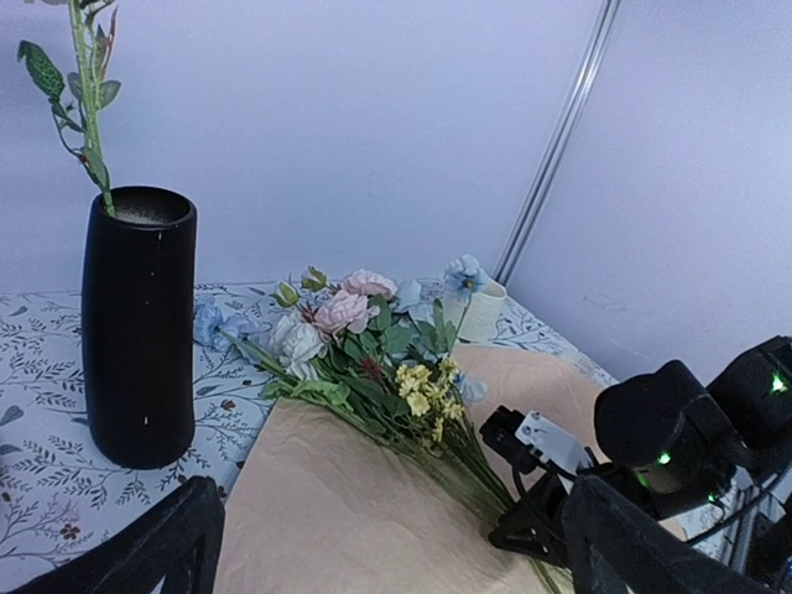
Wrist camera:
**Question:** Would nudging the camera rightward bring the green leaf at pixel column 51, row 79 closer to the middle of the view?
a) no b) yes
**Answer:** a) no

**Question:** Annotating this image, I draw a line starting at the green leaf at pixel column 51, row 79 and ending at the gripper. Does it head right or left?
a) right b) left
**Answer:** a) right

